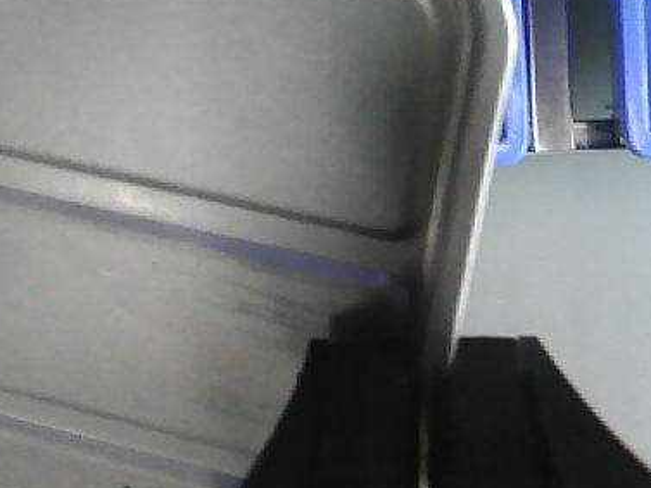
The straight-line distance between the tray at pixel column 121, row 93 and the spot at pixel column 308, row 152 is 0.029 m.
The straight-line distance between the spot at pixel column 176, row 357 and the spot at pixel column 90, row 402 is 0.019 m.
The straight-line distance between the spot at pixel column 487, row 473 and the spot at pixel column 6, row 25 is 0.096 m.
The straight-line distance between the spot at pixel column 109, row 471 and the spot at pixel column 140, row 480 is 0.006 m.
